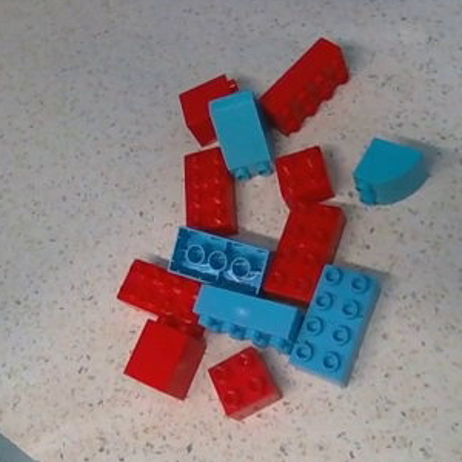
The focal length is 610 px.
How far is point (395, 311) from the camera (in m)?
0.35
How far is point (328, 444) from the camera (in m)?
0.34
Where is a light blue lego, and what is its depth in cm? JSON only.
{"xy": [333, 328], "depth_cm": 34.5}
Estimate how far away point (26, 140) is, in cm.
55.9
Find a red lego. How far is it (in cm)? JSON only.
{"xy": [319, 71], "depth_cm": 41.0}
